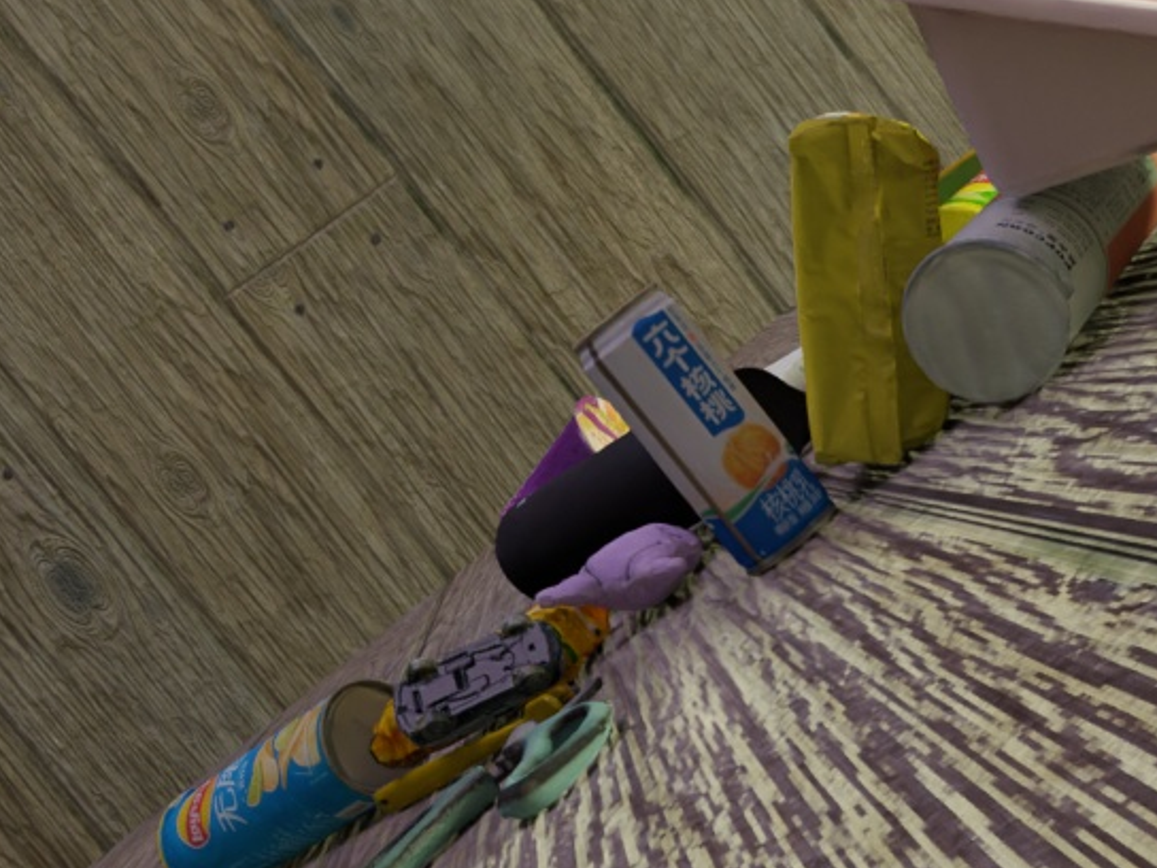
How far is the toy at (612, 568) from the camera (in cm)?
103.7
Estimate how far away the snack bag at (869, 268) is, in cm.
96.2
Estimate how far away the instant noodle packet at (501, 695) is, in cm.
104.9
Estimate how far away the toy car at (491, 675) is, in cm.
97.1
